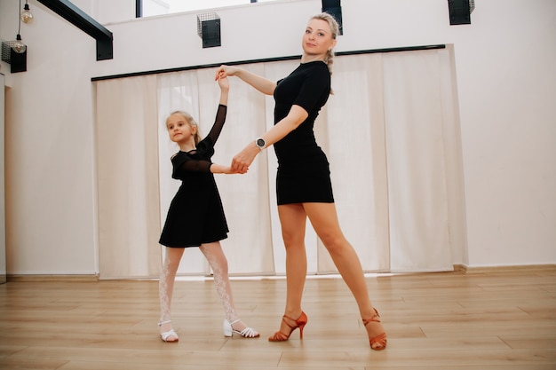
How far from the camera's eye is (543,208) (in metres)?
3.55

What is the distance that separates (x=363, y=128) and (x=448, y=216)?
114 cm

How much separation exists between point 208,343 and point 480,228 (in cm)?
278

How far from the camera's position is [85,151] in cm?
416

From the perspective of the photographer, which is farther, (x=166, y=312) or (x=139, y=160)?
(x=139, y=160)

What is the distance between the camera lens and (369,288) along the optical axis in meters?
3.07

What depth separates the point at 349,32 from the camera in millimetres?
3820

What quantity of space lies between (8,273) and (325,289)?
3.42m

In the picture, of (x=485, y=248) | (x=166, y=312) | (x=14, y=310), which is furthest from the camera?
(x=485, y=248)

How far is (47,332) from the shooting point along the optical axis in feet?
7.09

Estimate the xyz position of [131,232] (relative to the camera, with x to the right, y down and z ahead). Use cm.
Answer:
(-146, 47, 396)

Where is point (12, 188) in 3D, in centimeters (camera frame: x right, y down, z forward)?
(-285, 4, 429)

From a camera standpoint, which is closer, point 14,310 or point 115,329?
point 115,329

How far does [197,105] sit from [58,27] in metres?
1.83

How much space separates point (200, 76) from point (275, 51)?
0.79 m

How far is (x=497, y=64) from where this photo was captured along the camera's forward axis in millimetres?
3664

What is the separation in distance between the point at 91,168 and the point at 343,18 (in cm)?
295

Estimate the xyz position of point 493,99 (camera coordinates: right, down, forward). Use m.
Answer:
(1.98, -0.78, 3.65)

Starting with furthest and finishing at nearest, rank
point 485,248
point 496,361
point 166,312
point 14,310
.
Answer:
point 485,248, point 14,310, point 166,312, point 496,361

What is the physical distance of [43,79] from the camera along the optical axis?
4.28m

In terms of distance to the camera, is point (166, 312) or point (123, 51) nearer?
point (166, 312)

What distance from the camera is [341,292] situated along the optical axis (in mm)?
2969

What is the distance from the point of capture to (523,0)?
3.69m
